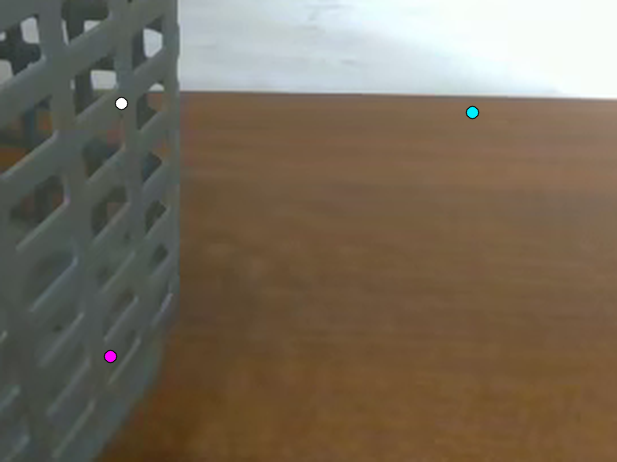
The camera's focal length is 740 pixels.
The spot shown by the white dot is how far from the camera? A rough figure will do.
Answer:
approximately 243 mm
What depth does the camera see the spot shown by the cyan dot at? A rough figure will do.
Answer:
approximately 580 mm
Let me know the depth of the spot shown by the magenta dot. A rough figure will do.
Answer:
approximately 281 mm
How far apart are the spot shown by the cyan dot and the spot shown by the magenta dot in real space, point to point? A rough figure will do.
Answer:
approximately 388 mm
